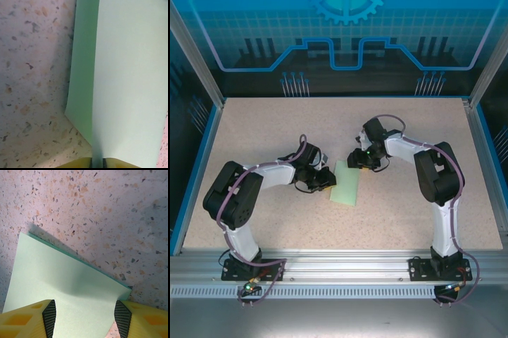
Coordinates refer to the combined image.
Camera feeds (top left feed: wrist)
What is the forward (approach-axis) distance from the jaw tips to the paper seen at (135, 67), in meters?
0.044 m
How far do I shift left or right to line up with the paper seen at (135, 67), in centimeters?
2.2 cm right
